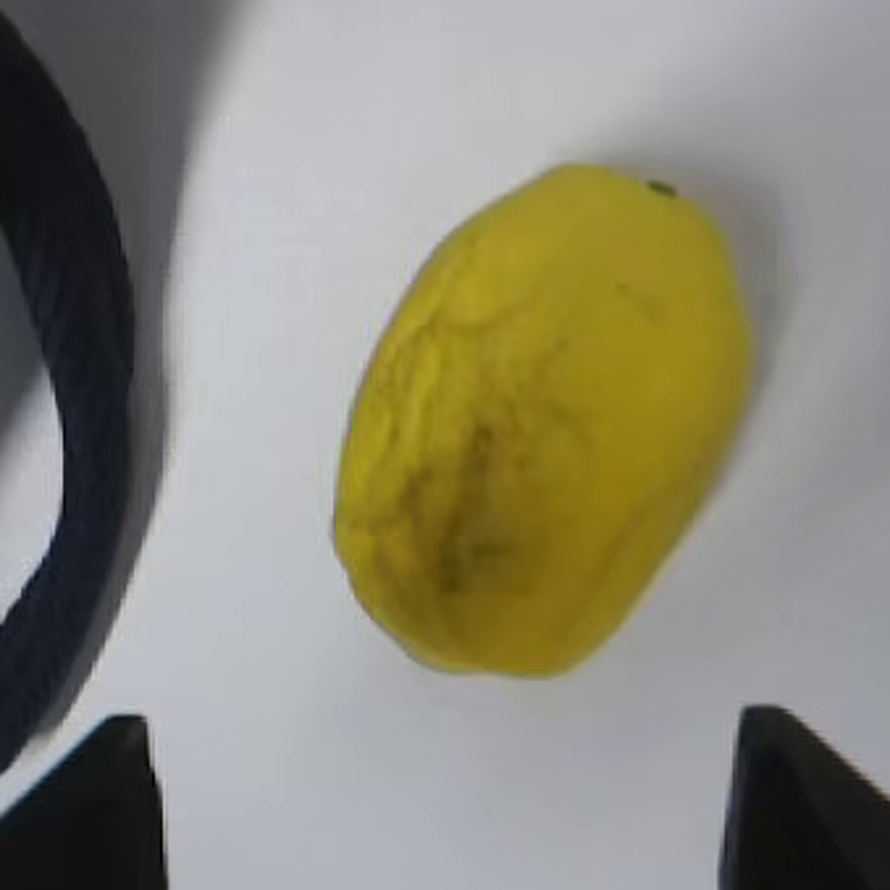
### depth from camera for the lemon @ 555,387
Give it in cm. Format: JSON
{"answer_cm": 14.8}

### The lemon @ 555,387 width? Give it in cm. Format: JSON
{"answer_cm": 4.5}

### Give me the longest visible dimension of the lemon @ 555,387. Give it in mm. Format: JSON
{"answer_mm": 66}

